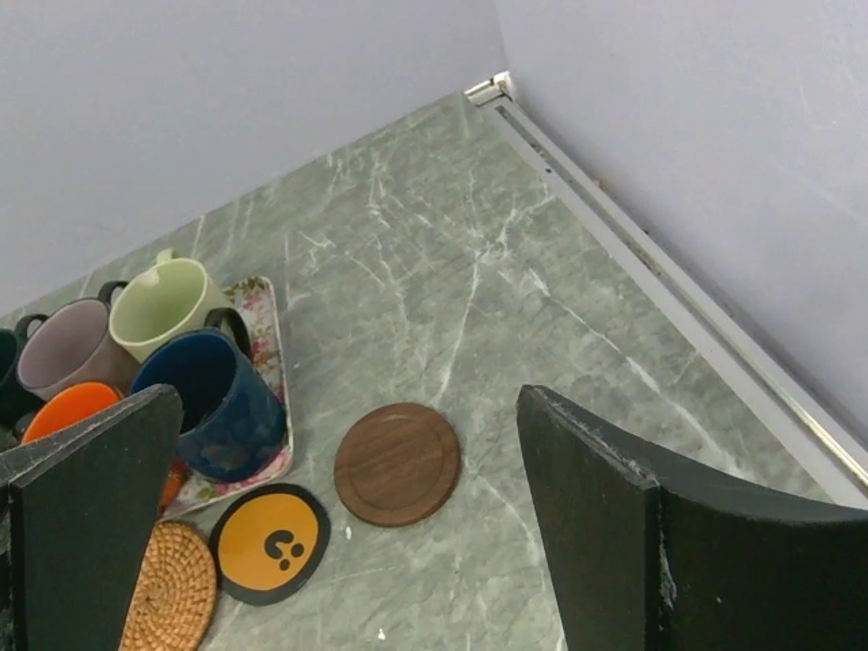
Would the hand remain short of the yellow-centred black coaster @ <273, 528> following a 50 mm forward move along its axis? (Y/N)
Y

How much reach is still needed along the approach axis to get level with the tan woven coaster @ <174, 600>?
About 30 mm

How far must the end effector move forward until its tips are level with the dark brown coaster @ <396, 455>?
About 112 mm

What's the remaining forward stroke to the orange cup @ <65, 400>?
About 150 mm

Tell me which way, left or right, the TCP should go for the orange cup @ <65, 400>.
Left

Does the end effector need a leftward or rightward shift to align with the tan woven coaster @ <174, 600>?
Left

